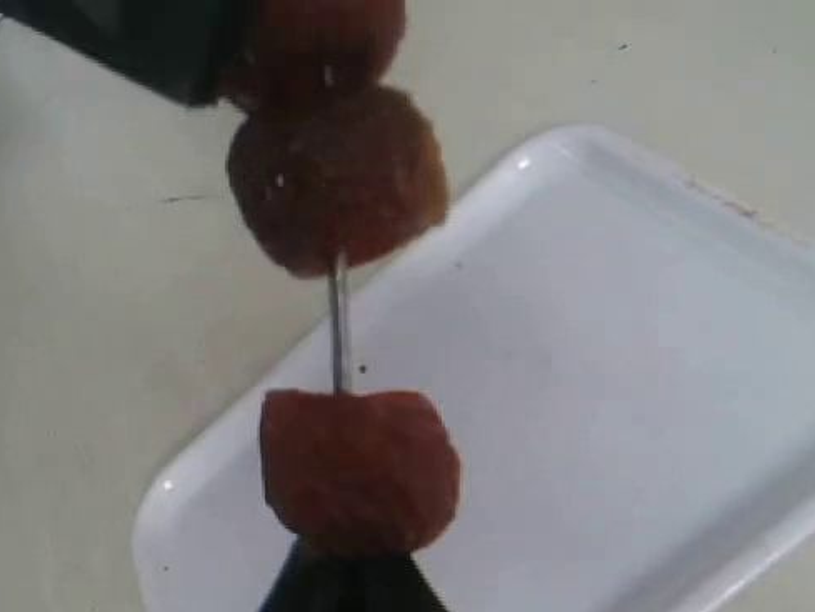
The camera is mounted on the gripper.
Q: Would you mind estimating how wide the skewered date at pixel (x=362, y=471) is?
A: Maybe 0.025 meters.
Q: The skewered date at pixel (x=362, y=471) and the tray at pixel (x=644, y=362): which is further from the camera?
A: The more distant is the tray.
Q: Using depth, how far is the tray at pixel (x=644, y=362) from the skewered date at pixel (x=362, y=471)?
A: Roughly 0.195 meters in a straight line.
